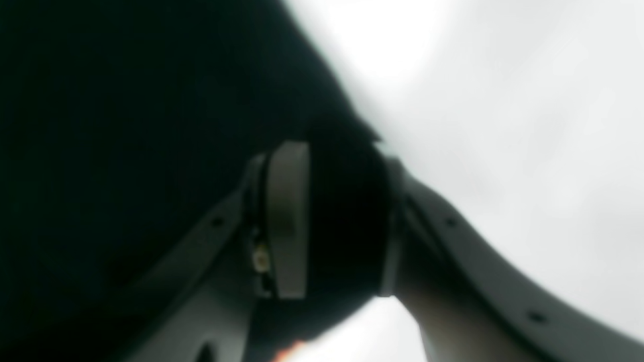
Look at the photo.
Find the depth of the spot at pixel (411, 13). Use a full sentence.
From where the picture was taken, the spot at pixel (411, 13) is about 18.0 centimeters away.

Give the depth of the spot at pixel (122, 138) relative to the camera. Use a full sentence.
The image puts the spot at pixel (122, 138) at a depth of 17.4 centimeters.

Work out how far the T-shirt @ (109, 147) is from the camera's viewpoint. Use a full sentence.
The image puts the T-shirt @ (109, 147) at a depth of 17.4 centimeters.

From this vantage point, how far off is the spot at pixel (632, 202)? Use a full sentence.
The spot at pixel (632, 202) is at a depth of 15.9 centimeters.

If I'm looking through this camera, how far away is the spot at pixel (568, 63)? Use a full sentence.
The depth of the spot at pixel (568, 63) is 16.8 centimeters.

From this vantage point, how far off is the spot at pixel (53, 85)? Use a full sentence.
From the viewpoint of this photo, the spot at pixel (53, 85) is 17.9 centimeters away.

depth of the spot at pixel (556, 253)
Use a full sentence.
In camera coordinates, the spot at pixel (556, 253) has a depth of 16.0 centimeters.

